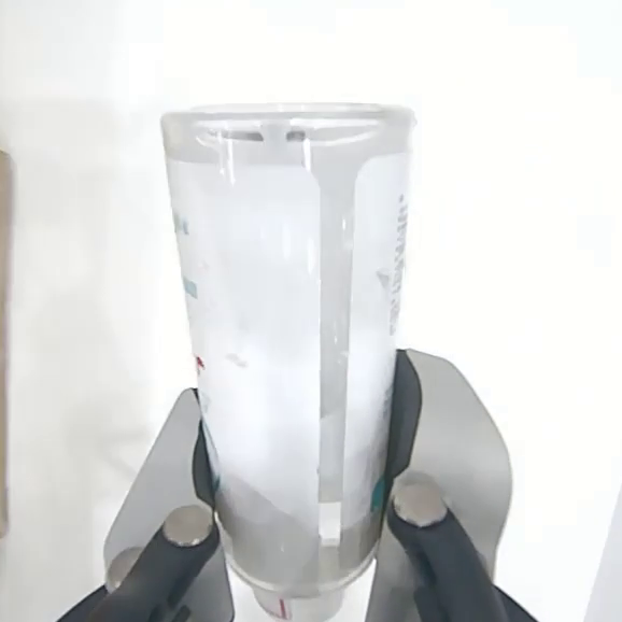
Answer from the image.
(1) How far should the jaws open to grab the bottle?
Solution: 3.5cm.
